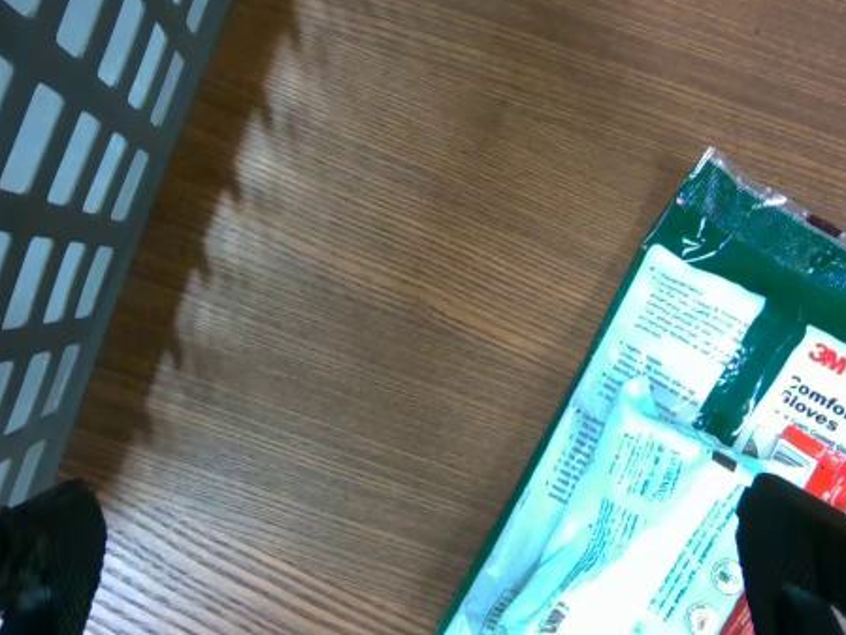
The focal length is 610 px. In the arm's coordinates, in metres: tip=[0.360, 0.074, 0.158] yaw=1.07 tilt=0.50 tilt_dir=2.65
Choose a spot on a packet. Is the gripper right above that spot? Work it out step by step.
Packet: pixel (779, 340)
Going straight down, the gripper lands at: (420, 391)
Gap right in the picture ≈ 0.149 m
Gap up in the picture ≈ 0.025 m
Picture right, in the arm's axes = (cos(yaw), sin(yaw)) = (cos(1.07), sin(1.07)) = (0.480, 0.877)
Picture up, in the arm's axes = (-sin(yaw), cos(yaw)) = (-0.877, 0.480)
Move = gap right × picture right + gap up × picture up = 0.149 × (0.480, 0.877) + 0.025 × (-0.877, 0.480) = (0.050, 0.143) m
Target = tip + move = (0.360, 0.074) + (0.050, 0.143) = (0.410, 0.217) m
Length of the move = √(0.050² + 0.143²) = 0.151 m
Lined up (within 0.02 m)? 0.151 ≥ 0.02, so no
